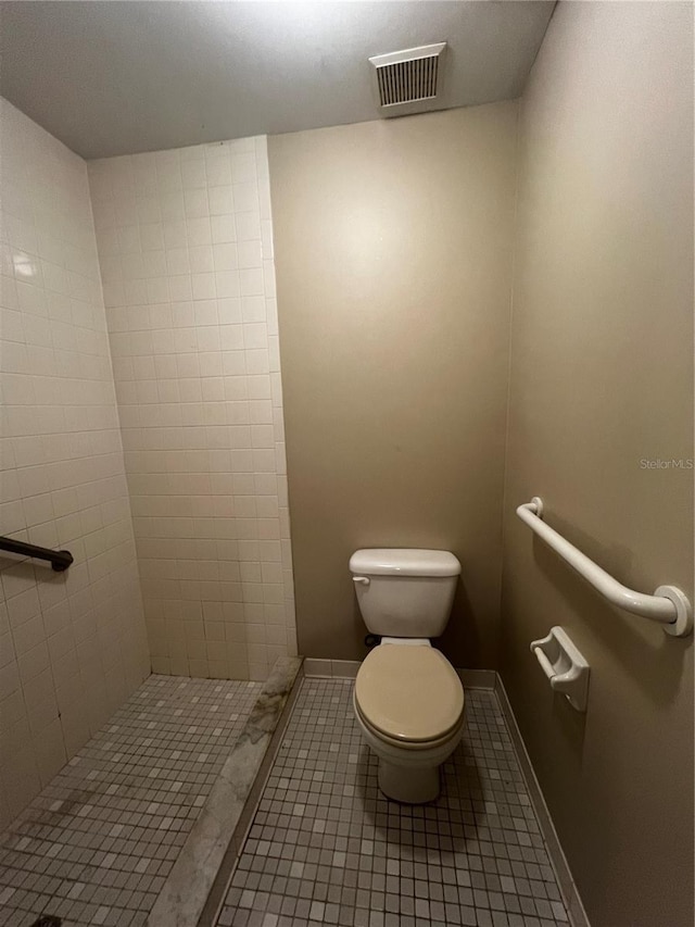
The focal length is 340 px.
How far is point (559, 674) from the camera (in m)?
0.826
